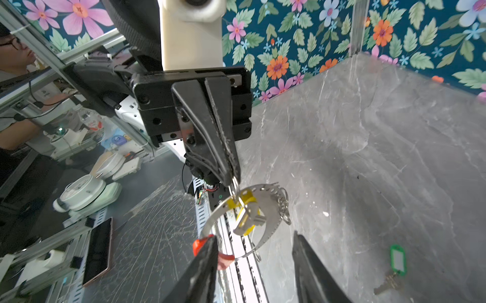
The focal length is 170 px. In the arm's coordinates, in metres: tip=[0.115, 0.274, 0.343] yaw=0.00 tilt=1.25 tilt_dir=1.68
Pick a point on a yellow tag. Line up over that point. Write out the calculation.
Yellow tag: pixel (247, 195)
Going straight down, the gripper lands at: (305, 298)
Error right in the picture ≈ -0.004 m
Error up in the picture ≈ 0.029 m
Picture right, in the arm's axes = (cos(yaw), sin(yaw)) = (cos(0.00), sin(0.00)) = (1.000, 0.000)
Picture up, in the arm's axes = (-sin(yaw), cos(yaw)) = (0.000, 1.000)
Move = error right × picture right + error up × picture up = -0.004 × (1.000, 0.000) + 0.029 × (0.000, 1.000) = (-0.004, 0.029) m
Target = tip + move = (0.115, 0.274) + (-0.004, 0.029) = (0.111, 0.303) m
Length of the move = √((-0.004)² + 0.029²) = 0.029 m
Lined up before the move (within 0.02 m)? 0.029 ≥ 0.02, so no
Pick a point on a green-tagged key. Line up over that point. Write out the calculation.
Green-tagged key: pixel (397, 259)
Going straight down, the gripper lands at: (305, 298)
Error right in the picture ≈ 0.179 m
Error up in the picture ≈ 0.047 m
Picture right, in the arm's axes = (cos(yaw), sin(yaw)) = (cos(0.00), sin(0.00)) = (1.000, 0.000)
Picture up, in the arm's axes = (-sin(yaw), cos(yaw)) = (0.000, 1.000)
Move = error right × picture right + error up × picture up = 0.179 × (1.000, 0.000) + 0.047 × (0.000, 1.000) = (0.179, 0.047) m
Target = tip + move = (0.115, 0.274) + (0.179, 0.047) = (0.294, 0.321) m
Length of the move = √(0.179² + 0.047²) = 0.185 m
Lined up before the move (within 0.02 m)? 0.185 ≥ 0.02, so no
